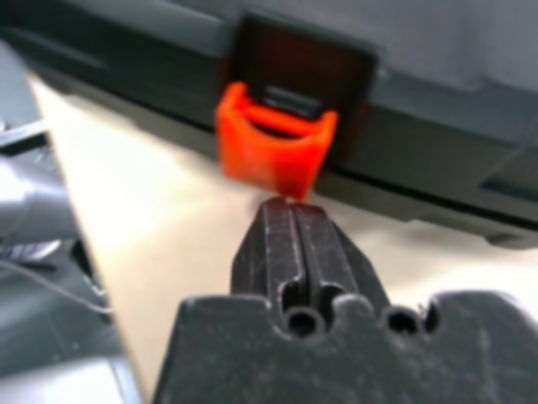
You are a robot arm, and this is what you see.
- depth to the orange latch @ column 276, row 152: 76 mm.
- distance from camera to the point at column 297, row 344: 48 mm.
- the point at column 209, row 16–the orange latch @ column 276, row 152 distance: 34 mm.
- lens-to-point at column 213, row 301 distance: 55 mm.
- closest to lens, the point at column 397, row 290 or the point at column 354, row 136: The point at column 354, row 136.
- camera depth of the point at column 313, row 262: 67 mm.
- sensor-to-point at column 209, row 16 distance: 75 mm.
